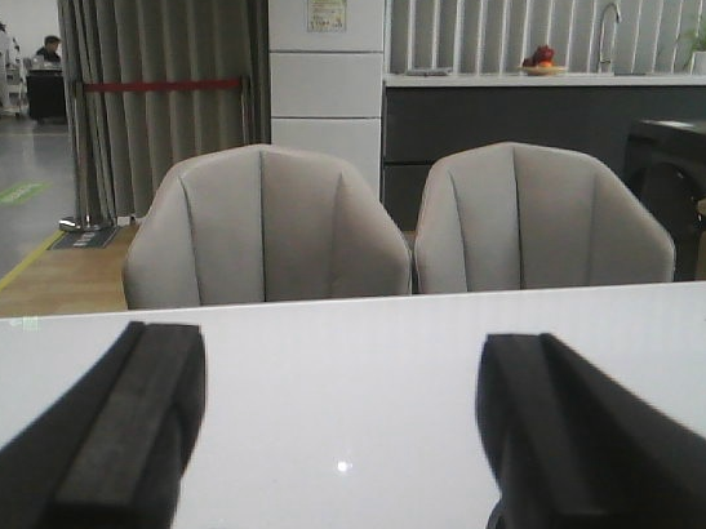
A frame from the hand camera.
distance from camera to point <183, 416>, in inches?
roughly 3.9 inches
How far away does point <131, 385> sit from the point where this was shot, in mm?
roughly 94 millimeters
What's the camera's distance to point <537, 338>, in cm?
roughly 11.1 centimeters
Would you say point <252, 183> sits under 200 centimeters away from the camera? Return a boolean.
true
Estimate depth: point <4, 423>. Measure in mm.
roughly 606 millimeters
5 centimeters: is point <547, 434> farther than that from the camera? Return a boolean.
true
